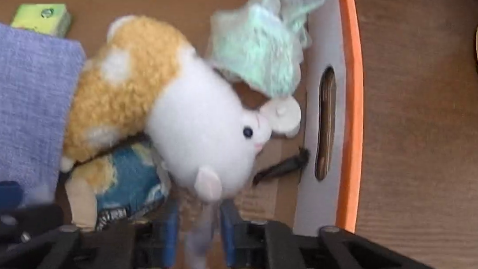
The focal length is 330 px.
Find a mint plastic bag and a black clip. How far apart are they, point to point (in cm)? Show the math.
Mint plastic bag: at (260, 50), depth: about 16.8 cm
Black clip: at (282, 164), depth: about 20.0 cm
Offset across the image: about 6.7 cm
Depth offset = 20.0 - 16.8 = 3.2 cm
Straight-line distance = sqrt(offset across the image^2 + depth offset^2) = sqrt(6.7^2 + 3.2^2) = 7.4 cm
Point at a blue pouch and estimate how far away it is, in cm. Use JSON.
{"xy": [128, 177], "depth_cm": 18.9}
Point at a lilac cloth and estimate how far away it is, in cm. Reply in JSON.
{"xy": [0, 98], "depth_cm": 17.0}
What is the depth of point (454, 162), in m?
0.198
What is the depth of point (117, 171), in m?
0.191
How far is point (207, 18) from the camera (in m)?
0.243
